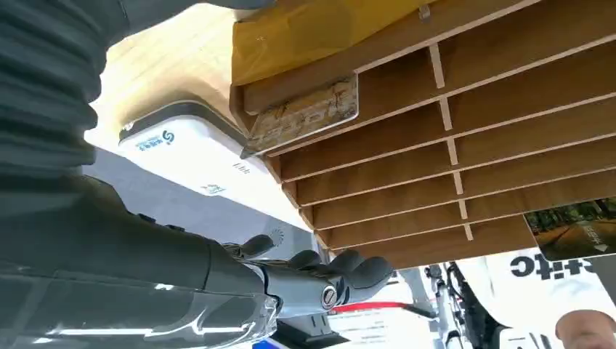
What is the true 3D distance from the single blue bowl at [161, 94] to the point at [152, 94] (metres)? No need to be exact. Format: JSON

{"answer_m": null}

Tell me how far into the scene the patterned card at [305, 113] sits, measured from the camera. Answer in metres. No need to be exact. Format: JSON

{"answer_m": 0.14}

